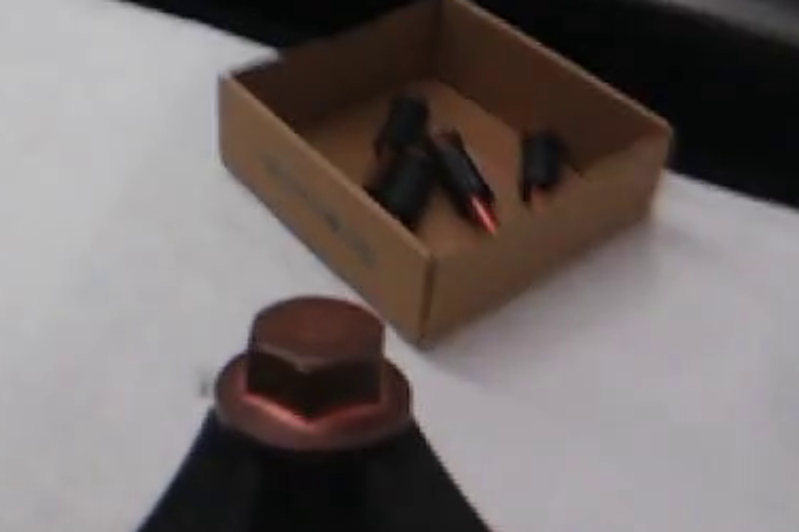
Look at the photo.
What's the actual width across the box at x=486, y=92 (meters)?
Approx. 0.16 m.
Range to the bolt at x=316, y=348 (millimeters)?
Approx. 104 mm.
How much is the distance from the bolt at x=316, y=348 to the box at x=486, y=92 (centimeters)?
Approx. 45 cm.
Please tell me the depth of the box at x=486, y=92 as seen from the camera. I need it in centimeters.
Approx. 54 cm.
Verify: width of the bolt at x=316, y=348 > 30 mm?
No.
